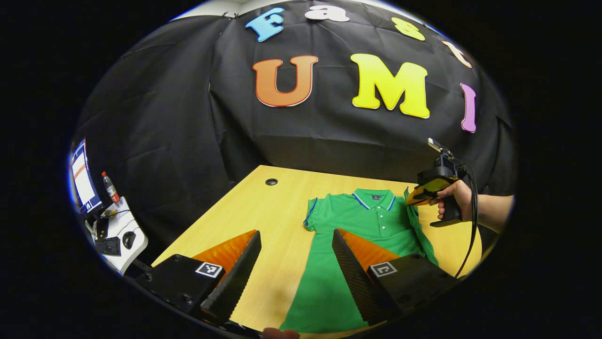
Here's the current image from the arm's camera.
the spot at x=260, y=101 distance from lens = 591 millimetres
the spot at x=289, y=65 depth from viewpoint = 486 millimetres
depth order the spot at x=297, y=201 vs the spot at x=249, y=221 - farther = The spot at x=297, y=201
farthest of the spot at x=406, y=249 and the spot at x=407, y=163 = The spot at x=407, y=163
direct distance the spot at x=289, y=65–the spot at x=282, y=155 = 478 millimetres
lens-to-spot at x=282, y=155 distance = 696 millimetres
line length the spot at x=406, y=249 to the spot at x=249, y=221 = 442 millimetres
